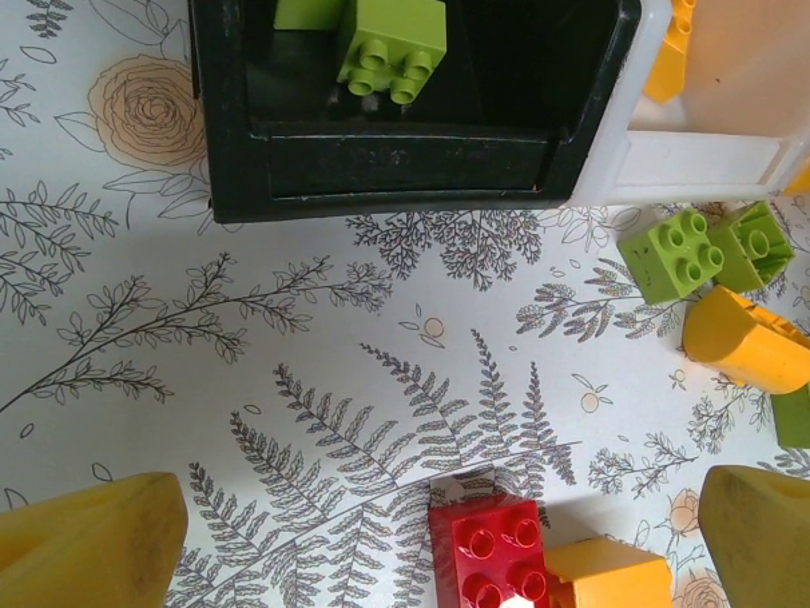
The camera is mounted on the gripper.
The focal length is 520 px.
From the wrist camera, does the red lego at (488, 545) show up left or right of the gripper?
right
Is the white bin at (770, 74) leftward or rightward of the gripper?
right
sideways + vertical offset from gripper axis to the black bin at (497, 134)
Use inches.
0.7 inches to the right, then 1.9 inches up
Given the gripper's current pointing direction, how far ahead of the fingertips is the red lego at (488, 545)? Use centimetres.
4.2 centimetres
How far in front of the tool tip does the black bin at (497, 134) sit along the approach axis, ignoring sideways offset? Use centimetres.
10.1 centimetres
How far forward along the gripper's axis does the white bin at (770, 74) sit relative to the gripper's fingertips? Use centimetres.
17.8 centimetres
